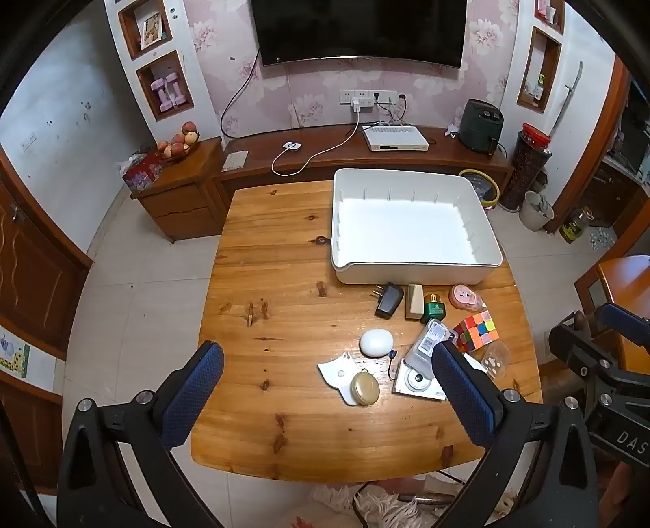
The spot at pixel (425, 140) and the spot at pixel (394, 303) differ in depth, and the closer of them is the spot at pixel (394, 303).
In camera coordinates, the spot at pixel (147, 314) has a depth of 1143mm.
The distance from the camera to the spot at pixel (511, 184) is 1216mm.
